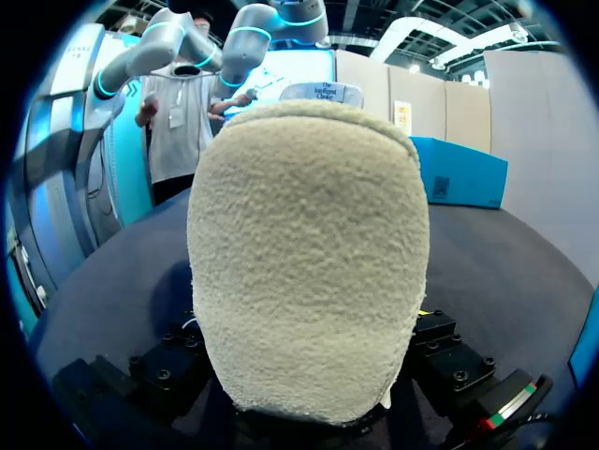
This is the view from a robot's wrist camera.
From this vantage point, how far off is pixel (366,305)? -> I'd say 4.5 cm.
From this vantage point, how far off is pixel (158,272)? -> I'd say 17.0 cm.
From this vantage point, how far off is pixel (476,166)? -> I'd say 32.4 cm.
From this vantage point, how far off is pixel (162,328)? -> I'd say 10.8 cm.
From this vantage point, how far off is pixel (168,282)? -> I'd say 15.8 cm.
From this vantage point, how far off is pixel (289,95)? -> I'd say 14.8 cm.
